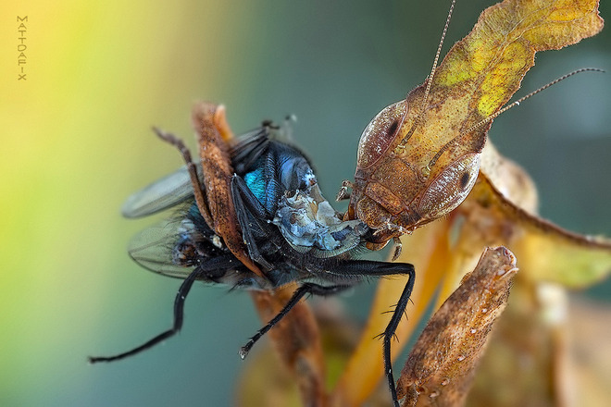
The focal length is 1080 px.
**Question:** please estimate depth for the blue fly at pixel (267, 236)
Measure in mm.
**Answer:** Looks like 40 millimeters.

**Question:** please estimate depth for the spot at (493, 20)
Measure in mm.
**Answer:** Looks like 37 millimeters.

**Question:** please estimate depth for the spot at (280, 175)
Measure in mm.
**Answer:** Looks like 41 millimeters.

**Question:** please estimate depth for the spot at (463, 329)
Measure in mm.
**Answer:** Looks like 38 millimeters.

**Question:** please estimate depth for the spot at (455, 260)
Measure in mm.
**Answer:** Looks like 45 millimeters.

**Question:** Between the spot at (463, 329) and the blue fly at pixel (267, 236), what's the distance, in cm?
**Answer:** Approximately 0.8 centimeters.

